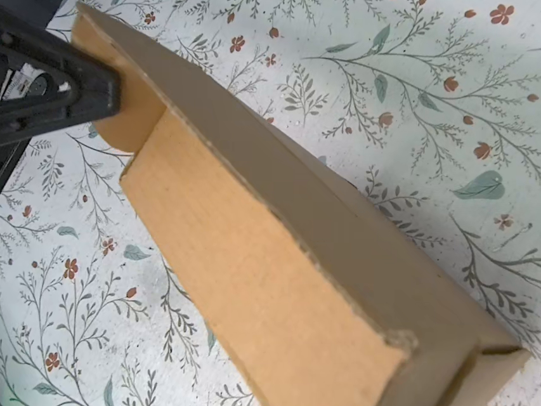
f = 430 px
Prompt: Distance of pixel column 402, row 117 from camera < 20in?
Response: yes

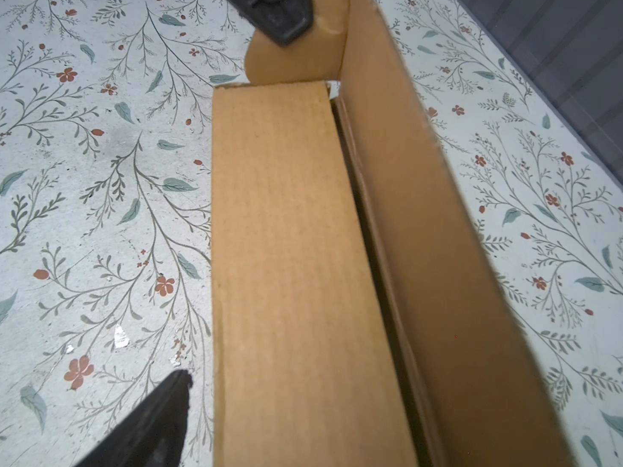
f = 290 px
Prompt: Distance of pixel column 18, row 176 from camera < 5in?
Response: no

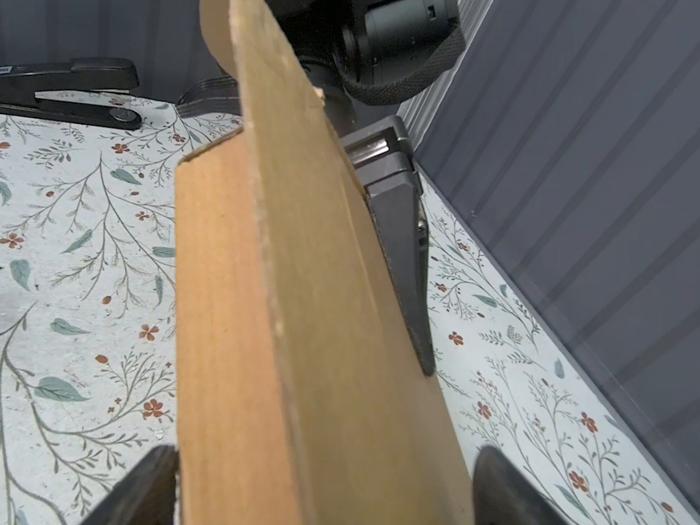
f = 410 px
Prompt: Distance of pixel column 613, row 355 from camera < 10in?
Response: no

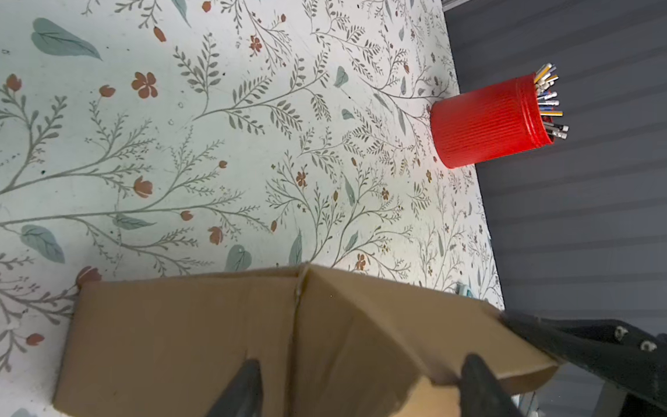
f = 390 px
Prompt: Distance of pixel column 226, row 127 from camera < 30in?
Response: yes

